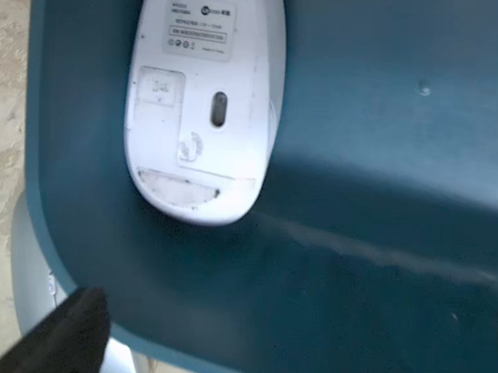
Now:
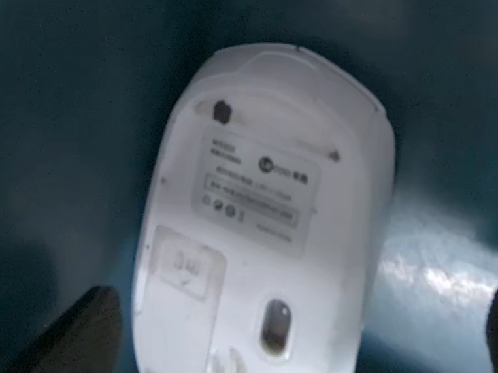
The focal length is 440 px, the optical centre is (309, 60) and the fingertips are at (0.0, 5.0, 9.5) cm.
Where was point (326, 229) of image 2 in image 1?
[243, 39]
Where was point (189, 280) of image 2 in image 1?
[162, 97]
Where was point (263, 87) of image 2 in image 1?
out of view
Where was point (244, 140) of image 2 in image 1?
out of view
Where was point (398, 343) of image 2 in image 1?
[304, 152]
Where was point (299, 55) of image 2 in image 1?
out of view
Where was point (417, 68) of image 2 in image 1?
out of view
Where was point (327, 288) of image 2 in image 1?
[246, 74]
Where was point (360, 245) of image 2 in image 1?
[263, 45]
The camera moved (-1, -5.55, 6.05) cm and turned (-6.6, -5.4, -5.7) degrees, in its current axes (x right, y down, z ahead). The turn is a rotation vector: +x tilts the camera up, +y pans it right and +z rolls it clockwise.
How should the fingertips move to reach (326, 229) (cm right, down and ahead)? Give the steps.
Same point in image 1: (243, 39)
Lens distortion: small
Without the rotation = (243, 39) rotated by (6.6, 5.4, 5.7) degrees = (289, -16)
Parallax in y = -16 - 229 = -245 px
Pixels from centre = -16 - 60 = -76 px
Depth = (focal length · move down - pixels from centre · move ahead) / parallax = (440 · (-5.55) - (-76) · 6.05) / (-245) = (-2442 - (-459.8)) / (-245) = -1982.2 / (-245) = 8.1 cm
Right of the camera ≈ 0.3 cm
Down from the camera ≈ 2.9 cm
Offset = (right, down, depth) - fingertips = (0.3, 2.9, 8.1) - (0.0, 5.0, 9.5) = (0.3, -2.1, -1.4) cm
Would closing now pinch that exact spot? no
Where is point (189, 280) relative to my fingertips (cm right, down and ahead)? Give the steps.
Same point in image 1: (162, 97)
Lens distortion: small
Without the rotation = (162, 97) rotated by (6.6, 5.4, 5.7) degrees = (207, 34)
Parallax in y = 34 - 280 = -246 px
Pixels from centre = 34 - 60 = -26 px
Depth = (focal length · move down - pixels from centre · move ahead) / parallax = (440 · (-5.55) - (-26) · 6.05) / (-246) = (-2442 - (-157.3)) / (-246) = -2284.7 / (-246) = 9.3 cm
Right of the camera ≈ -2.5 cm
Down from the camera ≈ 4.3 cm
Offset = (right, down, depth) - fingertips = (-2.5, 4.3, 9.3) - (0.0, 5.0, 9.5) = (-2.5, -0.7, -0.2) cm
Would closing now pinch that exact spot? maybe
